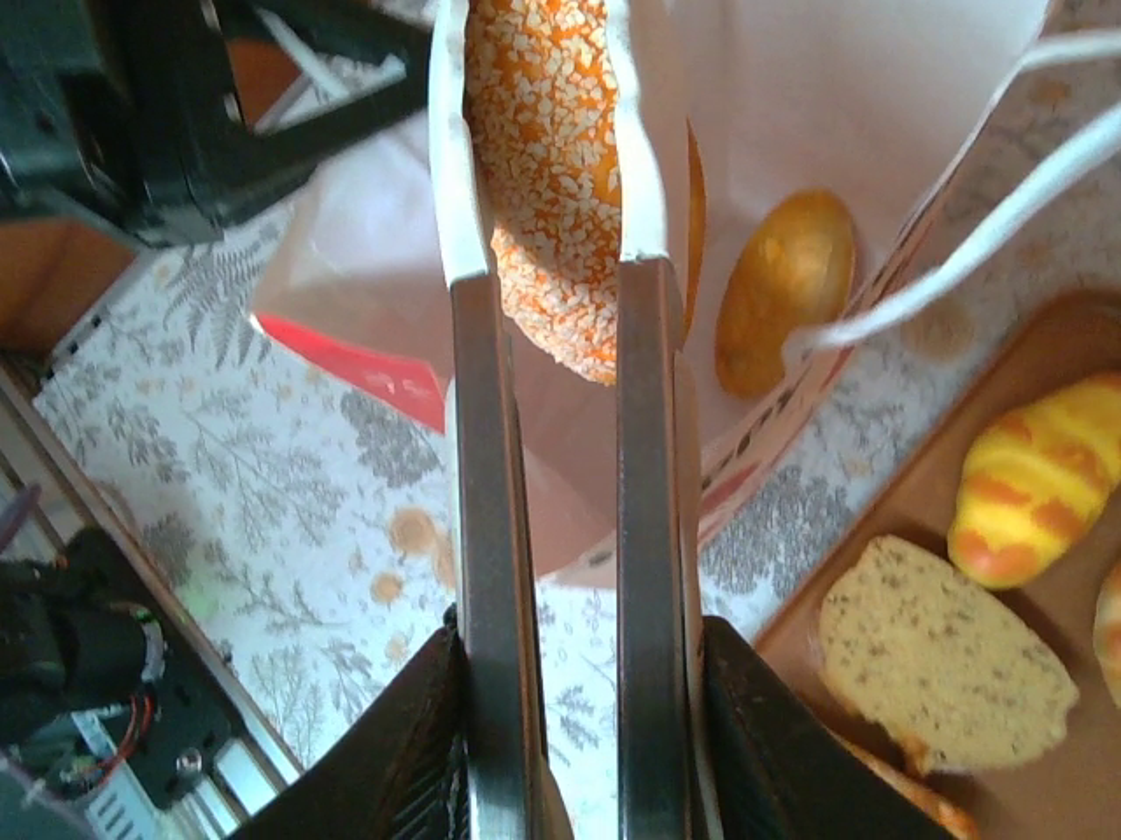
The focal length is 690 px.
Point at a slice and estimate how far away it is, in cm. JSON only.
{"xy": [932, 660], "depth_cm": 31.6}
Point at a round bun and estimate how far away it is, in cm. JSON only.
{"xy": [543, 95], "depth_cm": 11.7}
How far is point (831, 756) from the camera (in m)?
0.06
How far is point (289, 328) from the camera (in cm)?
16.7
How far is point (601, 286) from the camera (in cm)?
12.9
